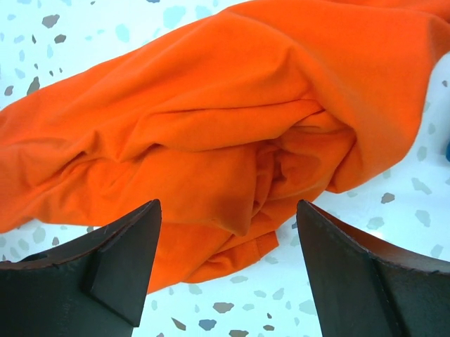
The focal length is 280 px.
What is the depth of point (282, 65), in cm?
16.2
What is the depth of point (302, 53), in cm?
15.6
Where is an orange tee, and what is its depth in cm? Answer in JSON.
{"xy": [271, 103], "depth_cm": 17.5}
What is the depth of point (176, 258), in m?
0.24
